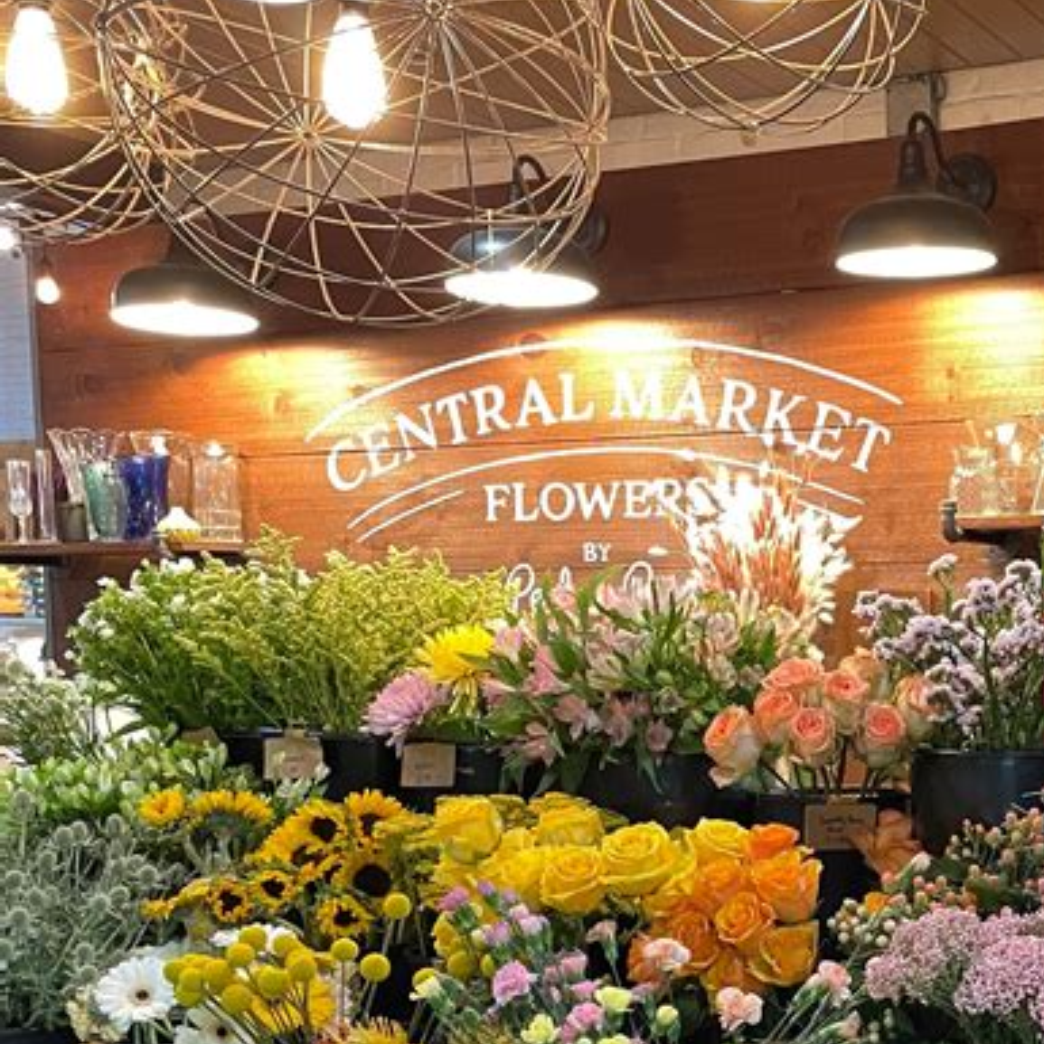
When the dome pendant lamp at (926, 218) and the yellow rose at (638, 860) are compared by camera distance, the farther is the dome pendant lamp.
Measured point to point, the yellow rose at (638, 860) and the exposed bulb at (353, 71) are 0.9 m apart.
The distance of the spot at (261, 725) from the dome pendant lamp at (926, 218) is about 1.8 m.
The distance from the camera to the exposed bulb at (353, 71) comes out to 2.8 m.
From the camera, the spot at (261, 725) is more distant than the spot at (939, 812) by 0.6 m.
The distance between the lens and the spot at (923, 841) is 2.8 m.
